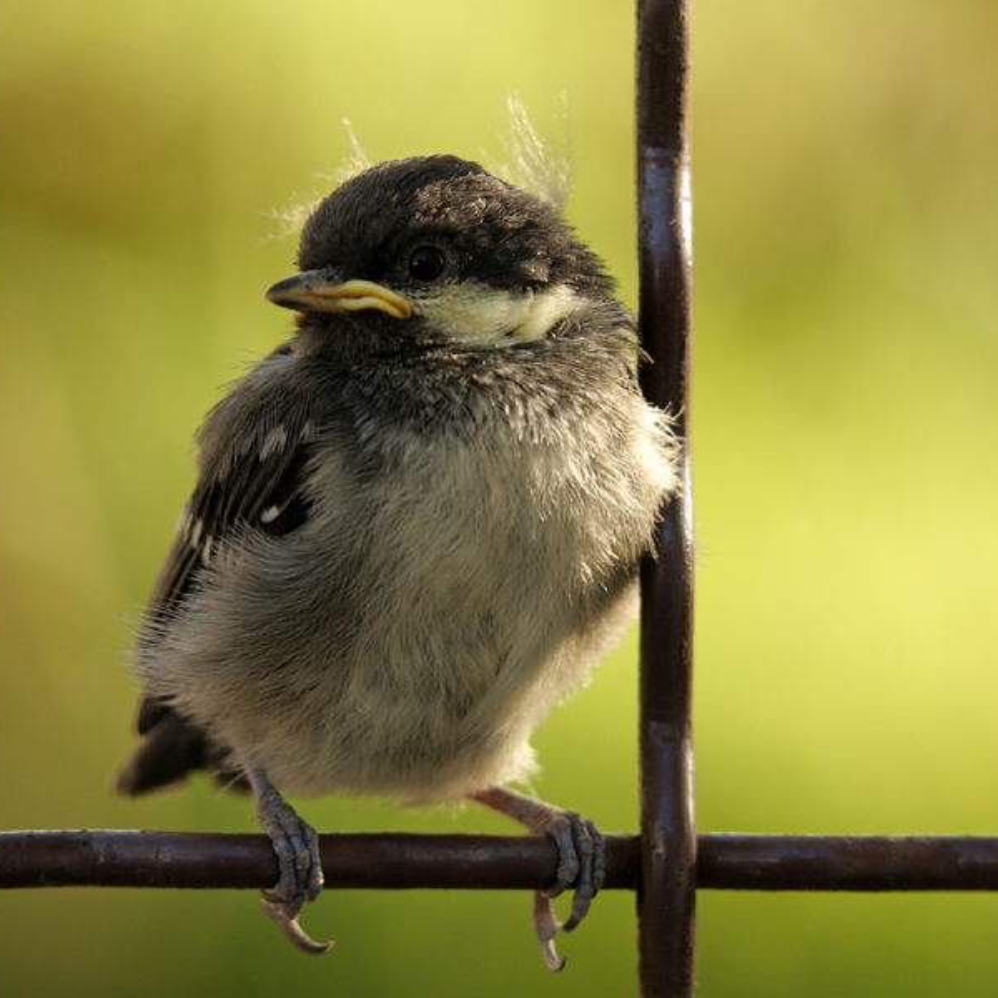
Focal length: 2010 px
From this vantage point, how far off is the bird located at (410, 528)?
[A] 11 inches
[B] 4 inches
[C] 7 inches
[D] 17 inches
C
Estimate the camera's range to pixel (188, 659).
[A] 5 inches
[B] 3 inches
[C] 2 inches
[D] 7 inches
D
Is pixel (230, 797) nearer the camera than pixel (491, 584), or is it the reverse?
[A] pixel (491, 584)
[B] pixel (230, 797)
A
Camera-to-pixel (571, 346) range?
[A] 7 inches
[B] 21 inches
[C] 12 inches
A
